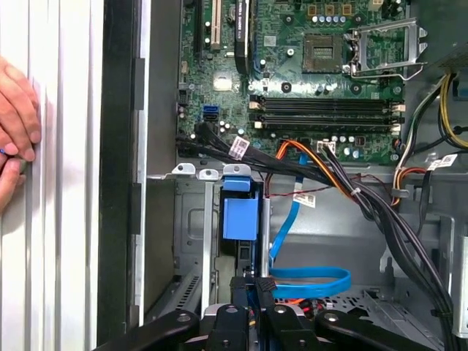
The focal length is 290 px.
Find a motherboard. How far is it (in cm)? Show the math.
Position in the image: (275, 71)
Opposite edges: (179, 76), (403, 82)
Size in the image = sqrt((403 - 179)^2 + (82 - 76)^2) = 224 px
True size ≈ 24.5 cm
Distance = focal length * true size / size in the image = 290 * 24.5 / 224 = 31.7 cm
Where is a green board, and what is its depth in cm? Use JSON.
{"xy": [212, 80], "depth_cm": 32.6}
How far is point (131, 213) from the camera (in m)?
0.177
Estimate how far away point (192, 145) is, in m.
0.284
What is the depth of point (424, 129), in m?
0.317
